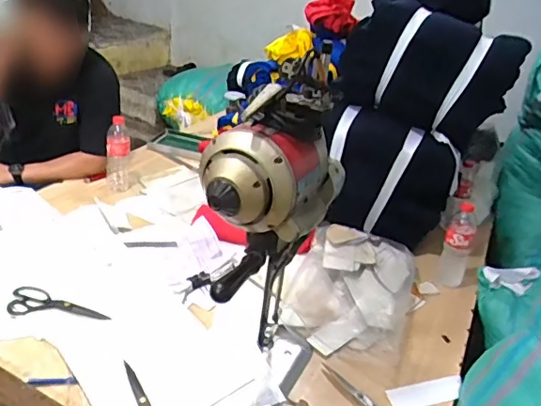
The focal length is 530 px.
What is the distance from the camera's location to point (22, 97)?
1489mm

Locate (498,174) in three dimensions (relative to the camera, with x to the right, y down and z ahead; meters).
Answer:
(0.713, -0.090, 1.649)

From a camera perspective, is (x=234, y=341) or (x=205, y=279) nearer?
(x=234, y=341)

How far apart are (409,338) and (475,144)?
0.641 metres

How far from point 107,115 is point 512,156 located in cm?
126.1

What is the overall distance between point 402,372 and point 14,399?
691mm

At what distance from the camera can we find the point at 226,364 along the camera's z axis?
99.4 cm

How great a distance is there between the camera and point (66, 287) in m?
1.122

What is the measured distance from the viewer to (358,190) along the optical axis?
4.464 ft

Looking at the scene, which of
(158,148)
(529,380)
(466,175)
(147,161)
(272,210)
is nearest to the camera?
(272,210)

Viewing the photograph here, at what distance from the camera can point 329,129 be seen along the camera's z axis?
4.441 feet

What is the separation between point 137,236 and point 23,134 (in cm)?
53.2

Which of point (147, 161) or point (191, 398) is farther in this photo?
point (147, 161)

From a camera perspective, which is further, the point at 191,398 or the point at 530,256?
the point at 530,256

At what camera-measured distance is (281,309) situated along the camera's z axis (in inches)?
42.74

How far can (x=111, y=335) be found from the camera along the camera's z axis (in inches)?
38.97

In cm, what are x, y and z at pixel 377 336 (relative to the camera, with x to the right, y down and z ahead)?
(20.8, 26.1, 102.8)

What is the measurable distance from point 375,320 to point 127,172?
0.870 m

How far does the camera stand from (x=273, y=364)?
0.994 metres

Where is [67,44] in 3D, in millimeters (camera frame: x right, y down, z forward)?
(-548, -427, 1421)

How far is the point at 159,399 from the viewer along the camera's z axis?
892 millimetres

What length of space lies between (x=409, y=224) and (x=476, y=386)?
1.531ft

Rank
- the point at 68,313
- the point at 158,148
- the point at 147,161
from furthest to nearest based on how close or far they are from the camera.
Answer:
1. the point at 158,148
2. the point at 147,161
3. the point at 68,313
